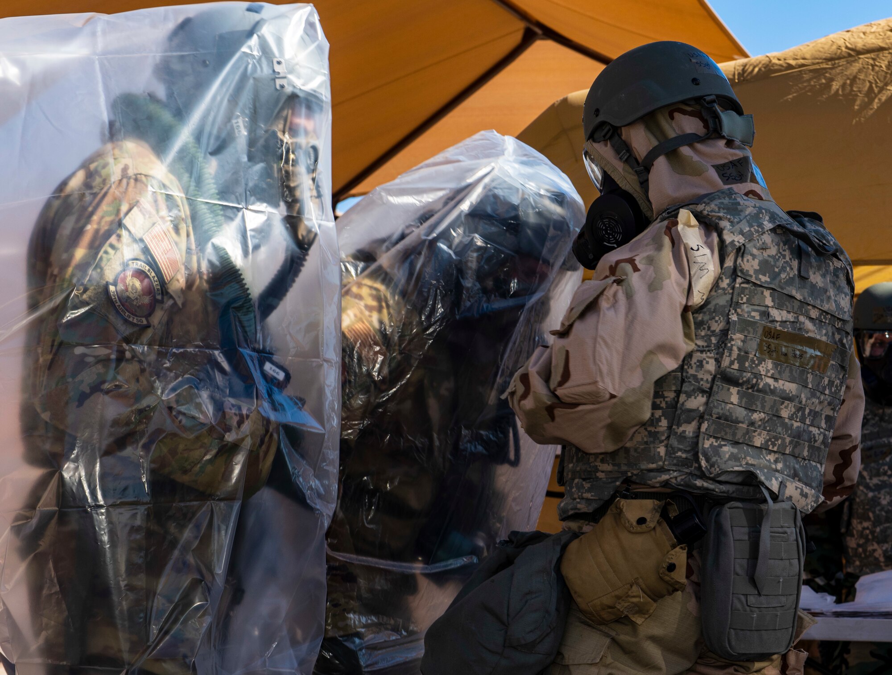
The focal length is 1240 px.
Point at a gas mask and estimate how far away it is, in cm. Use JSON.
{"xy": [606, 218], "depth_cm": 231.1}
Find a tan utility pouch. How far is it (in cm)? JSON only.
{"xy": [624, 563], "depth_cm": 202.5}
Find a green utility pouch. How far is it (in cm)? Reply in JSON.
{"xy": [752, 579], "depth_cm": 201.7}
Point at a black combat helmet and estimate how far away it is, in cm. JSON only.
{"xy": [657, 91], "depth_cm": 227.2}
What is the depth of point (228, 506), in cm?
213.3
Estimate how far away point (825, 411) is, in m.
2.194
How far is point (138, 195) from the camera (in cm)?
209.2
